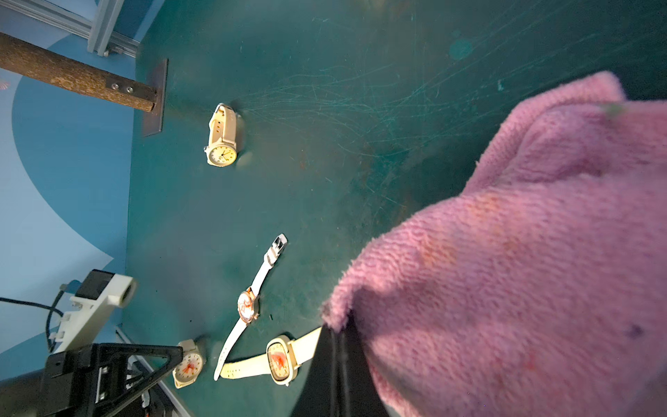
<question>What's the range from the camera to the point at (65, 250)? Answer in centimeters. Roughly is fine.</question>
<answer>55 centimeters</answer>
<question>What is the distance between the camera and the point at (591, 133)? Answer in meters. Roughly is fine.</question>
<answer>0.09 meters</answer>
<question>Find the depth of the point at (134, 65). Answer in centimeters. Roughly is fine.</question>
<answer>70 centimeters</answer>
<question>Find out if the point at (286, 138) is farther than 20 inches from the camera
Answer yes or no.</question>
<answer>no</answer>
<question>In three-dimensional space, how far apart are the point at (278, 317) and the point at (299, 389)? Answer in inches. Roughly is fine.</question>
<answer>2 inches</answer>
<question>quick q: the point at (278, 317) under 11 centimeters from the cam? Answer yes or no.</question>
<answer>no</answer>
